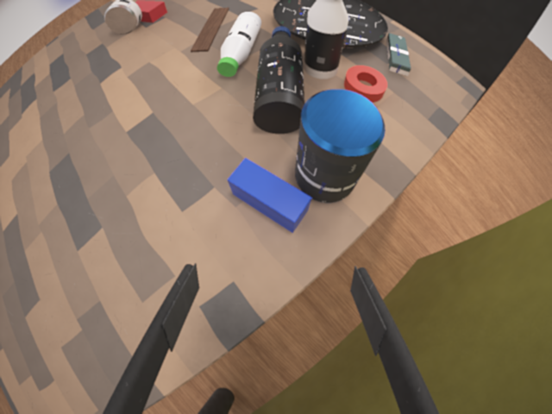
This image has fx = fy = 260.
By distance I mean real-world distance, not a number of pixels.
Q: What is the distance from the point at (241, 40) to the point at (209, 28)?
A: 143 millimetres.
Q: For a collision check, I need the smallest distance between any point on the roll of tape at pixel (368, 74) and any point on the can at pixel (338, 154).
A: 103 millimetres.
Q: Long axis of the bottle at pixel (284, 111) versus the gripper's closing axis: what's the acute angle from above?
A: 90 degrees.
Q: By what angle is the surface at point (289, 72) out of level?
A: 22 degrees.
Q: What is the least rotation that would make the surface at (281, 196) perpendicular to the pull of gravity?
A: 0 degrees.
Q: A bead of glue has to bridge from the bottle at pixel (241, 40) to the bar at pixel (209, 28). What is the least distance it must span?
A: 40 millimetres.
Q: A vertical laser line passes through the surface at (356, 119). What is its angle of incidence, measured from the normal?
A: 0 degrees.
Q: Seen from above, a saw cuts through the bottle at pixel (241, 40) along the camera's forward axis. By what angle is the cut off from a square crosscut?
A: 80 degrees.
